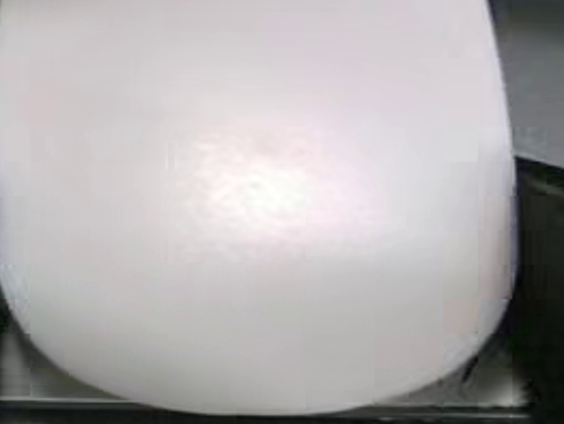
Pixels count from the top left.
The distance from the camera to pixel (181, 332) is seventy-one millimetres.
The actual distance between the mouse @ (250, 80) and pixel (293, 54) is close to five millimetres.
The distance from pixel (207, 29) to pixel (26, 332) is thirty-one millimetres.
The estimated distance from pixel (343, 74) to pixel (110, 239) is twenty-six millimetres.
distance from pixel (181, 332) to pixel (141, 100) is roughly twenty millimetres
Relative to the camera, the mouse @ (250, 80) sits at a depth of seventy-five millimetres.
